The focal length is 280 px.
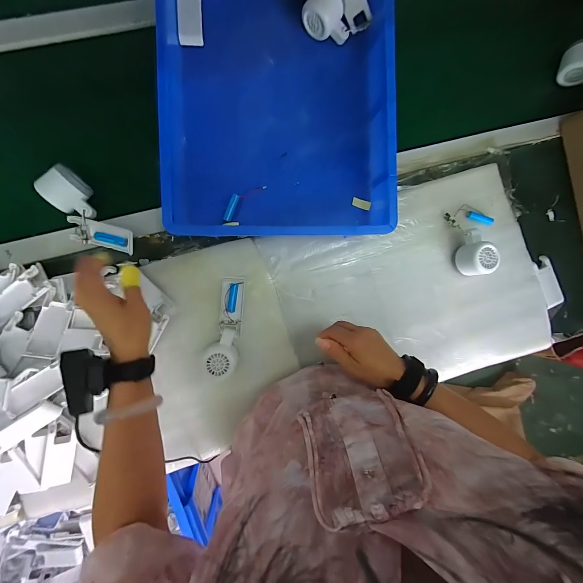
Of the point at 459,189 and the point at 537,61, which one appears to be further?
the point at 537,61

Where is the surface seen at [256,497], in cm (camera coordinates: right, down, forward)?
(-3.0, 17.9, 24.8)

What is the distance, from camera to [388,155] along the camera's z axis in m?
0.463

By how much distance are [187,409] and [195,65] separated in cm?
59.0

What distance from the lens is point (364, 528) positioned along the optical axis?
20.1 centimetres

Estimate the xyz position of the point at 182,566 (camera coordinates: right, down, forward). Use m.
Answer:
(-0.098, 0.246, 0.255)

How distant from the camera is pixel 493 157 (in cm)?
54.5

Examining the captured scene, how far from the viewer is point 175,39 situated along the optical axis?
18.49 inches

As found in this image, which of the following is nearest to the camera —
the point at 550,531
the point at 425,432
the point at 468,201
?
the point at 550,531

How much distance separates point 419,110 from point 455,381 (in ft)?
3.877

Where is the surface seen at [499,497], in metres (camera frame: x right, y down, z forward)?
(0.155, 0.153, 0.212)

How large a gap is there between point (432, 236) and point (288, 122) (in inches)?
13.03

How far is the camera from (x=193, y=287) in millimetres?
483

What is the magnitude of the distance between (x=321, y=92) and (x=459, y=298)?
0.451 meters

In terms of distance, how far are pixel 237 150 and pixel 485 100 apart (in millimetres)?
668

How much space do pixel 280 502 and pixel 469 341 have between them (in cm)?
48.3

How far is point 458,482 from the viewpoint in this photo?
8.94 inches

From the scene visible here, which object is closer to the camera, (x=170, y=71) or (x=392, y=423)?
(x=392, y=423)

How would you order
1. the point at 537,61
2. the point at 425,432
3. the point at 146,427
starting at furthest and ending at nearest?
the point at 537,61
the point at 146,427
the point at 425,432

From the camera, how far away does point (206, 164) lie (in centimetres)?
50.1

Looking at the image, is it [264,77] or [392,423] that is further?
[264,77]

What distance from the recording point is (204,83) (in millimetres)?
491

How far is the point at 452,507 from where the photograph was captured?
8.37 inches
